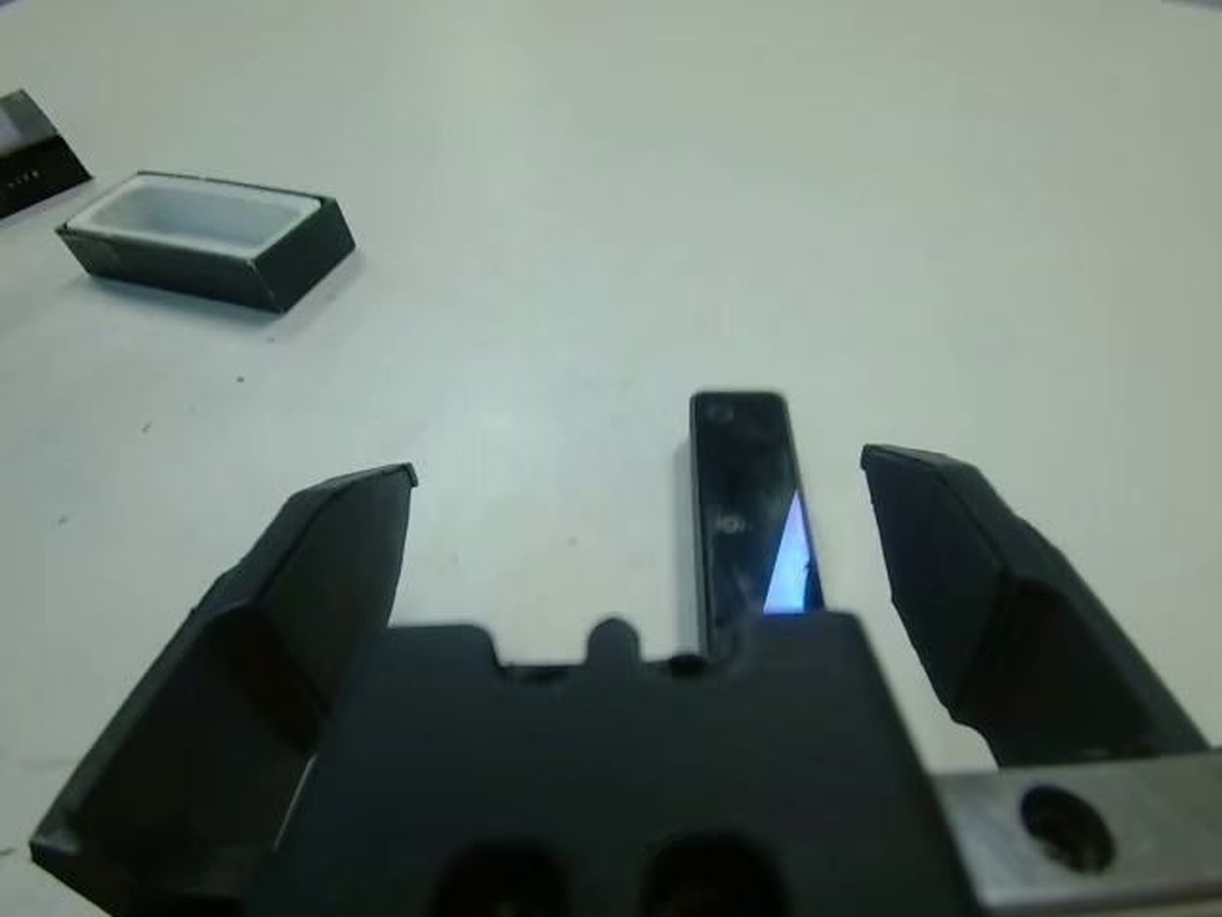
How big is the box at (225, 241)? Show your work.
Real span ≈ 10.7 cm
Endpoints: (78, 214), (339, 262)
Apparent span = √((339 − 78)² + (262 − 214)²) = 265 px
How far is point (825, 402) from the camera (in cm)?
18.4
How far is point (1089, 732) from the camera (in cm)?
6.4
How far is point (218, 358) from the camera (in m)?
0.201
